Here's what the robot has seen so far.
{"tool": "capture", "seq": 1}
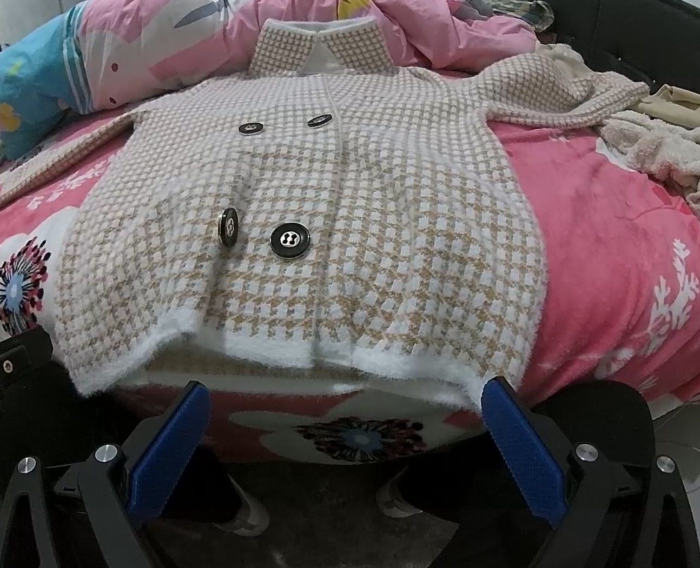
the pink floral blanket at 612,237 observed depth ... 22.9 cm.
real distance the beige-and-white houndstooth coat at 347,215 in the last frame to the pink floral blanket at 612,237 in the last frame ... 23.8 cm.
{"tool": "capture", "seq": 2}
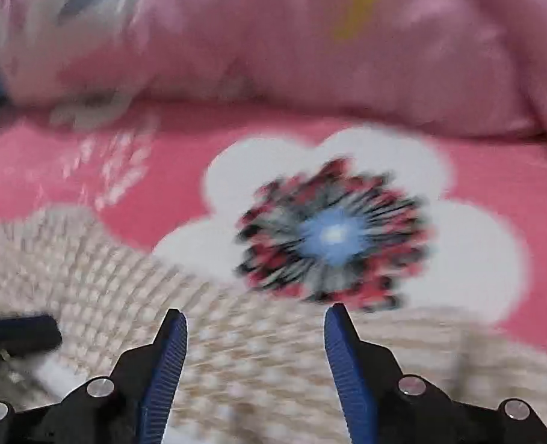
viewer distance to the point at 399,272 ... 21.8 cm.
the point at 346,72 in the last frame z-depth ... 29.1 cm.
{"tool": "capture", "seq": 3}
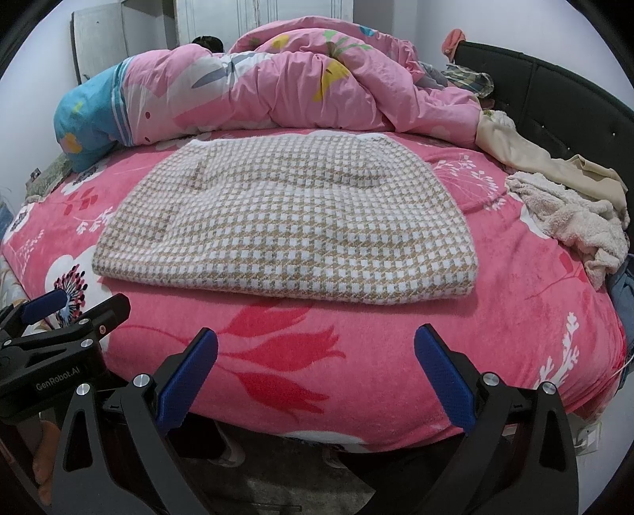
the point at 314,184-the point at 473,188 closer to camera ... The point at 314,184.
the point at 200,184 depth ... 30.8 cm.
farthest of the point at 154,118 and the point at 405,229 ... The point at 154,118.
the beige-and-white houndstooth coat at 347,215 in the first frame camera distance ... 23.6 cm.
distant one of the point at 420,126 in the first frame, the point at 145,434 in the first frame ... The point at 420,126 in the first frame.
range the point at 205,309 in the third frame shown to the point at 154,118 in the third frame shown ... 57.7 cm.
